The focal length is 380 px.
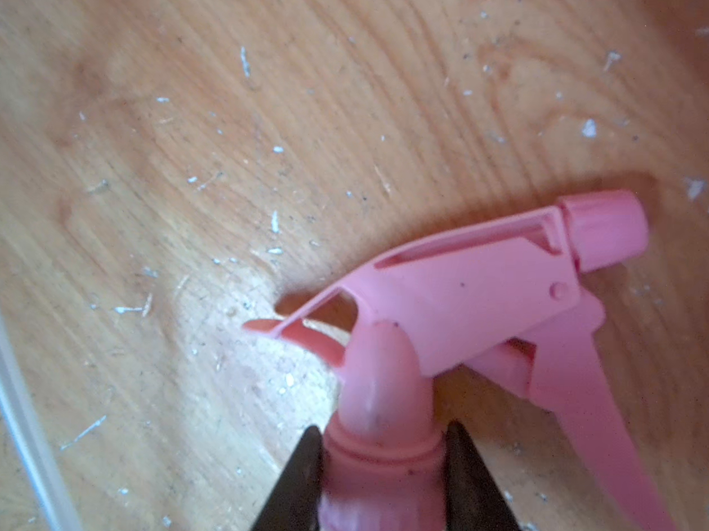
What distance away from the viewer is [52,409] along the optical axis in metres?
0.14

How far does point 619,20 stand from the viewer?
0.08m

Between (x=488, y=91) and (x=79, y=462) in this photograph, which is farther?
(x=79, y=462)

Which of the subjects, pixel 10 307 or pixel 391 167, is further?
pixel 10 307

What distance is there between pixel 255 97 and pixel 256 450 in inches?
3.72

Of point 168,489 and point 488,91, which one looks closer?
point 488,91

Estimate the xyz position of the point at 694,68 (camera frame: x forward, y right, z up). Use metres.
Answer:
(0.075, 0.076, 0.041)

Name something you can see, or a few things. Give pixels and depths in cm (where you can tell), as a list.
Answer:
- all-pink plastic trigger nozzle [471, 297]: 8.1 cm
- thin clear tube [3, 368]

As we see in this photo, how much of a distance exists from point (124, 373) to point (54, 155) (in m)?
0.06

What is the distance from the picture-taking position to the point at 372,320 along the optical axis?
86 mm

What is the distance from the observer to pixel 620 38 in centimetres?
7.7

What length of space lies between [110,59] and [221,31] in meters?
0.04

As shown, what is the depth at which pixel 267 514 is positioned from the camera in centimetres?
7.3

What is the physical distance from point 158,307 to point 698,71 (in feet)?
0.49

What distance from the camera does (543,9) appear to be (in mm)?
80

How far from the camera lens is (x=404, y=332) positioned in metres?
0.09

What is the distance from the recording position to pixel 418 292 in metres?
0.08

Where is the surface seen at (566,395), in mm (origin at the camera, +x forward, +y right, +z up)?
(86, 49, -27)
